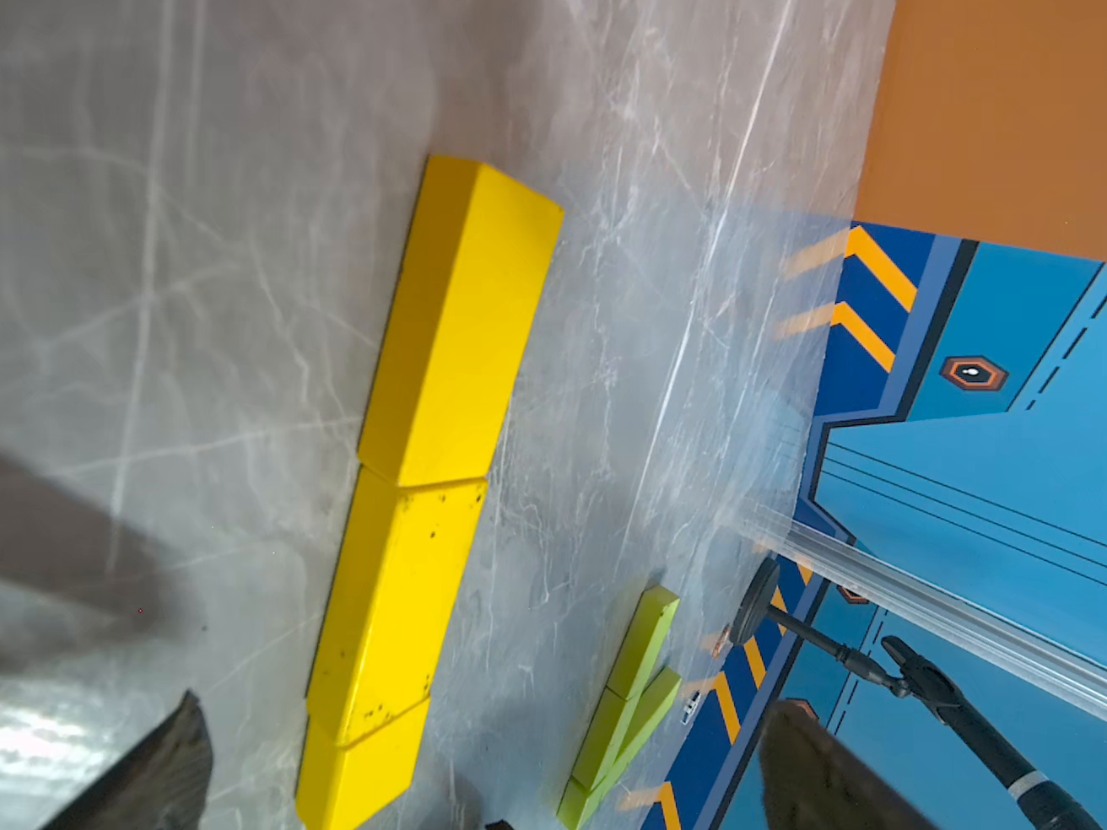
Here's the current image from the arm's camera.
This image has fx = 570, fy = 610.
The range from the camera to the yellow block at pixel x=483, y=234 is 11 centimeters.
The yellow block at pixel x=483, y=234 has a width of 3 centimeters.
